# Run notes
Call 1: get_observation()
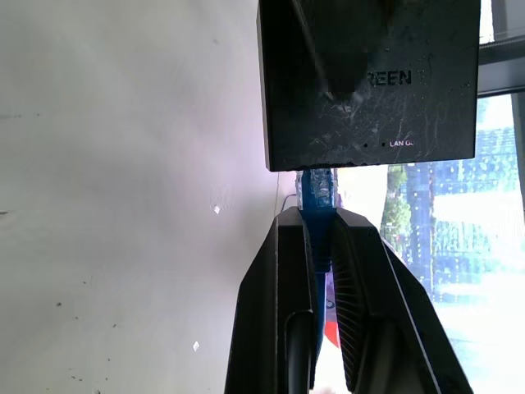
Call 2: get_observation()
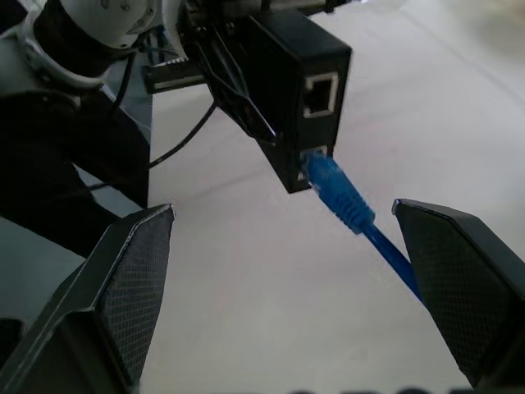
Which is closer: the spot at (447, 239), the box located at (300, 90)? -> The spot at (447, 239).
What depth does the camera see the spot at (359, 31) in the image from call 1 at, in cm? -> About 7.0 centimeters.
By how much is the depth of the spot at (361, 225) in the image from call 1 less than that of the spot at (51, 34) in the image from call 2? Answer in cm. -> 12.8 centimeters.
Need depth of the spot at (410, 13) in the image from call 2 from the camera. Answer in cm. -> About 44.4 centimeters.
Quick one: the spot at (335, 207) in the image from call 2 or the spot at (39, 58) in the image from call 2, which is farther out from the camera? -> The spot at (39, 58) in the image from call 2.
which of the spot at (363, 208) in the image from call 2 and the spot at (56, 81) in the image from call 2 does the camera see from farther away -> The spot at (56, 81) in the image from call 2.
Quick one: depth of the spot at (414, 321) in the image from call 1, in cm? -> About 6.1 centimeters.
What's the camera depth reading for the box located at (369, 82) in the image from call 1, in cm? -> About 7.2 centimeters.
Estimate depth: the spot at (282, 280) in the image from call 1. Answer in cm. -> About 6.5 centimeters.
